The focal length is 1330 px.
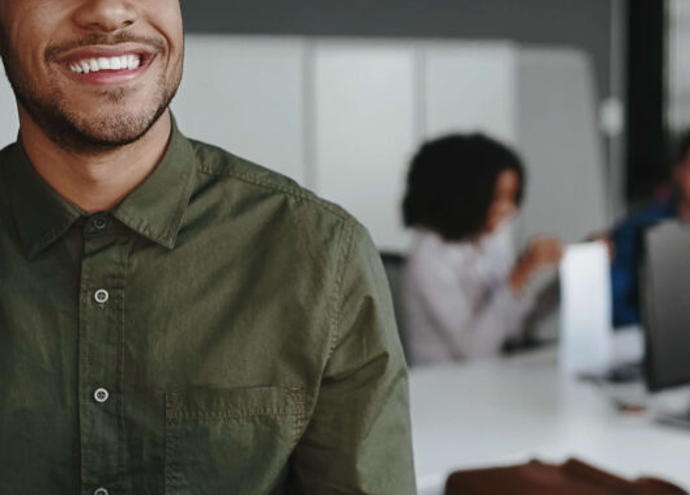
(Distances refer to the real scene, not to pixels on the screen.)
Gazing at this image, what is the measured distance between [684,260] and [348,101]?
331 cm

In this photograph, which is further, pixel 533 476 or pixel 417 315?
pixel 417 315

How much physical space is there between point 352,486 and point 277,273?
0.25m

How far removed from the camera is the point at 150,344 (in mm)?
1469

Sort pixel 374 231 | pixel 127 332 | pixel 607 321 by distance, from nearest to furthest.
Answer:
1. pixel 127 332
2. pixel 607 321
3. pixel 374 231

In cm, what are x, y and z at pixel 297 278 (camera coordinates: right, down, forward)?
(-5, 3, 148)

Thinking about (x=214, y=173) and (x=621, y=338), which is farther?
(x=621, y=338)

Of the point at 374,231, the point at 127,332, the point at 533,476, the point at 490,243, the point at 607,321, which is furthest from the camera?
the point at 374,231

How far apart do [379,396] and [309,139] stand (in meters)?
4.37

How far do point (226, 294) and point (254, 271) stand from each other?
40 mm

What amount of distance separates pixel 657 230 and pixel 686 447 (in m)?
0.47

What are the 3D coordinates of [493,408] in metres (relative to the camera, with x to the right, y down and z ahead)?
(0.36, 0.40, 3.26)

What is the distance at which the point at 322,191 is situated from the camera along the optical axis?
5.90m

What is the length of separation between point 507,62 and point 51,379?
5631 mm

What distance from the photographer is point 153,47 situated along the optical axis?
4.64 feet

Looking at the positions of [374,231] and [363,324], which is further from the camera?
[374,231]

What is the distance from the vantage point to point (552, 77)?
748 centimetres

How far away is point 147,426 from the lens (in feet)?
4.81

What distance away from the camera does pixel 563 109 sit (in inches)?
296

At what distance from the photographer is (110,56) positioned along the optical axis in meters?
1.38

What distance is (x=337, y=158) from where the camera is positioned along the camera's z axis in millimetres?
5944

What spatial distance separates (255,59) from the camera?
18.4 ft

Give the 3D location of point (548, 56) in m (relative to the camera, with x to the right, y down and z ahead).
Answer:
(1.13, -1.06, 7.45)
